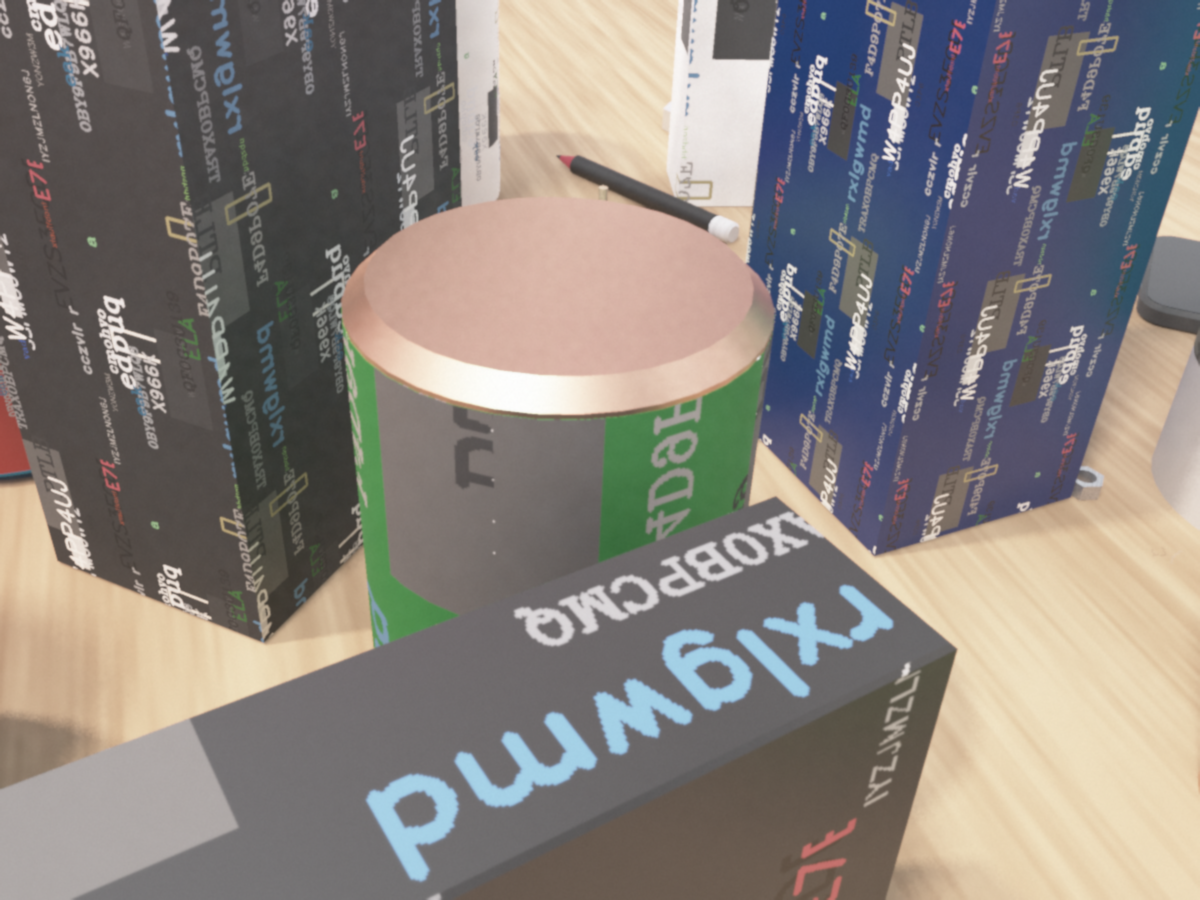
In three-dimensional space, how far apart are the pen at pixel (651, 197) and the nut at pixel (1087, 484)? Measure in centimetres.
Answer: 22.2 cm
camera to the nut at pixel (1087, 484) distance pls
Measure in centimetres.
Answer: 34.1 cm
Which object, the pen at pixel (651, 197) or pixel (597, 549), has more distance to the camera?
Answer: the pen at pixel (651, 197)
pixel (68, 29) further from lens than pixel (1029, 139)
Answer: no
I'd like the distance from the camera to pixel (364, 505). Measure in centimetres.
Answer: 21.4 cm
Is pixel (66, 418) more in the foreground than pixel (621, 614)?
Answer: no
